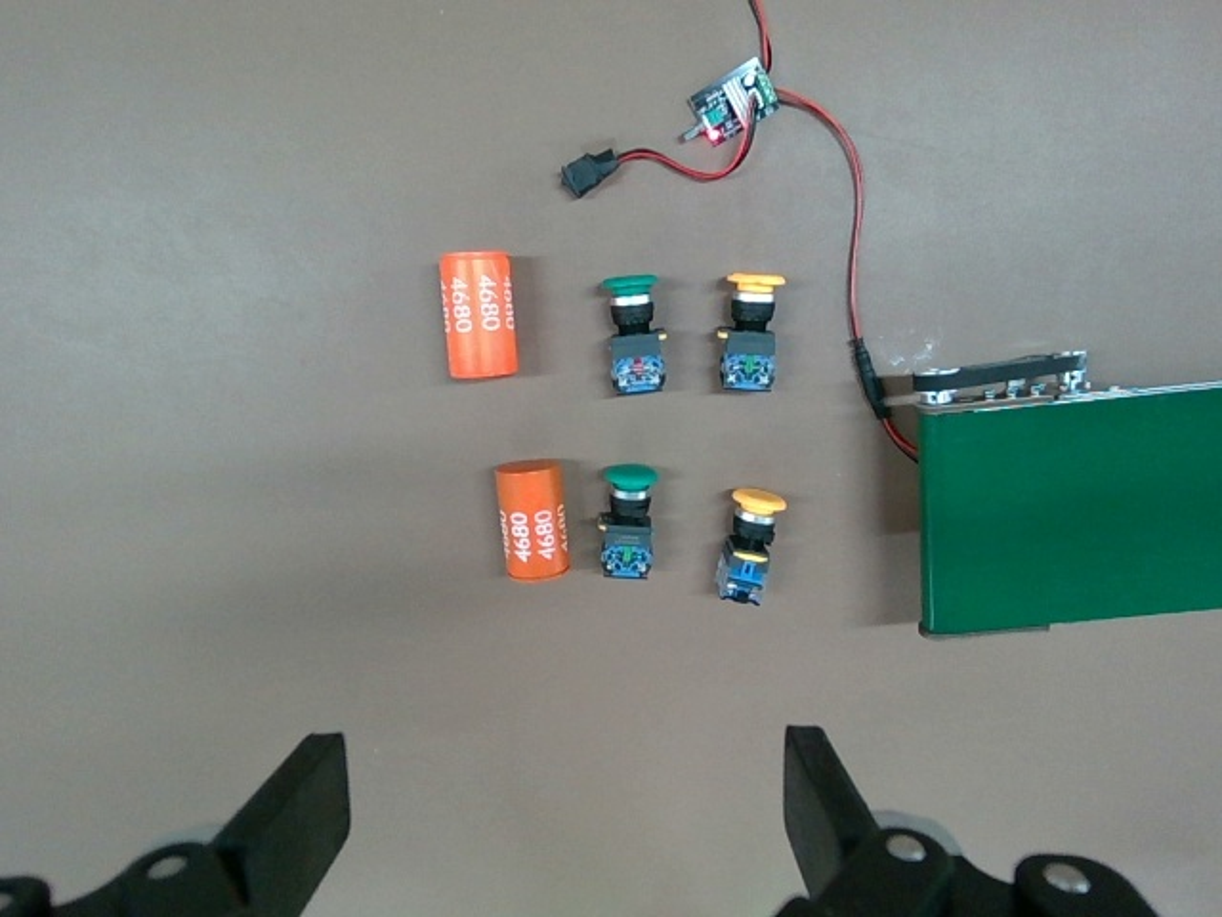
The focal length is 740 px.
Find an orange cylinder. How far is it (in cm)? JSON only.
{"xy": [478, 287], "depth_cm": 47.5}
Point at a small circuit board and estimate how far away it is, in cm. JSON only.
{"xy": [722, 104], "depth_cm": 48.2}
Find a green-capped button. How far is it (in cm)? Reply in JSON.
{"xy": [631, 478], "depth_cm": 51.5}
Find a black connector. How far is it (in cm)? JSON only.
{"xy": [583, 172], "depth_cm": 48.9}
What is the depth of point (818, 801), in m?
0.122
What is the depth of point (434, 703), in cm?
58.4
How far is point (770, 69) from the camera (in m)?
0.484
